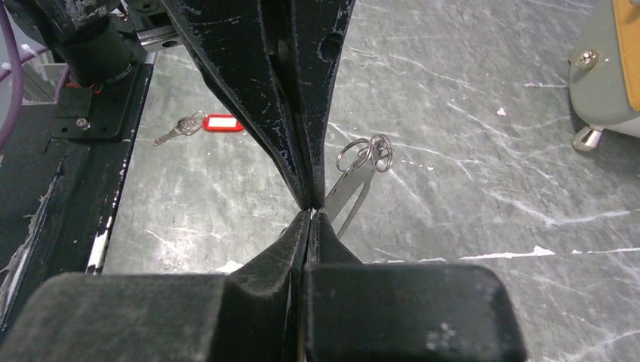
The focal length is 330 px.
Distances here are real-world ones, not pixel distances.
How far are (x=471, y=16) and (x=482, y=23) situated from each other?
1.9 centimetres

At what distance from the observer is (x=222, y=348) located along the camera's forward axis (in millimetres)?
34

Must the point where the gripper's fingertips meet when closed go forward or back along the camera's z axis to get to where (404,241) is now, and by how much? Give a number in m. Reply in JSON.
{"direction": "forward", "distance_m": 0.172}

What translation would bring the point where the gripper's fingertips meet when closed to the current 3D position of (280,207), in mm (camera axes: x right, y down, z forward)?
(-40, 9, 180)

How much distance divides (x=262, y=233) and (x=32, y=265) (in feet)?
0.66

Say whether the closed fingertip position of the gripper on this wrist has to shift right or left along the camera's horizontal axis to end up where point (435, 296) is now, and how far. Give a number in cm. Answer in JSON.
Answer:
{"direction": "right", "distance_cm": 1.6}

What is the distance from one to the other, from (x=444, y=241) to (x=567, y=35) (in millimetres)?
408

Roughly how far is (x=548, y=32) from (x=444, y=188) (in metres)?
0.34

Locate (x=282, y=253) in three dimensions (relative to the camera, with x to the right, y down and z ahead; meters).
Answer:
(-0.013, 0.021, 0.095)

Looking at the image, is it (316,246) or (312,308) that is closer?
(312,308)

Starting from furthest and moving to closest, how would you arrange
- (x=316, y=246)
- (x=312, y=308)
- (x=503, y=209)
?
(x=503, y=209) > (x=316, y=246) > (x=312, y=308)

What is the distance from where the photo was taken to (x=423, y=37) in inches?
18.30

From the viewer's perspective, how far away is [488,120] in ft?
1.32

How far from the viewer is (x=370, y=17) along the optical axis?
47.7cm

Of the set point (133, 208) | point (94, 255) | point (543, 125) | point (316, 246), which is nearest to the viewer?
point (316, 246)

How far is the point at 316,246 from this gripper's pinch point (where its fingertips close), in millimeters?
50

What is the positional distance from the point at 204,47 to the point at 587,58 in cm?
45.5

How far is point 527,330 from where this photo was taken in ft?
0.95

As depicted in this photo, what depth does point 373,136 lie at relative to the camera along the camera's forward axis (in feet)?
1.23

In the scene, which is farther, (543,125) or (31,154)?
(543,125)

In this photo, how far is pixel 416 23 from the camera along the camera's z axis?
478mm

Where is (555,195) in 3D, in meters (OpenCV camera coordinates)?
(0.254, 0.018, 0.358)

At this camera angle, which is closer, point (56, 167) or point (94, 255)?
point (94, 255)

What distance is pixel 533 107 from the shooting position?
0.42 metres

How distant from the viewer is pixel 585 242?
33.4cm

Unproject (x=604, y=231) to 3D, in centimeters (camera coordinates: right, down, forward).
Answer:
(29.4, 5.5, 34.2)

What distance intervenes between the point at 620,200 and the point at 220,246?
43.2 centimetres
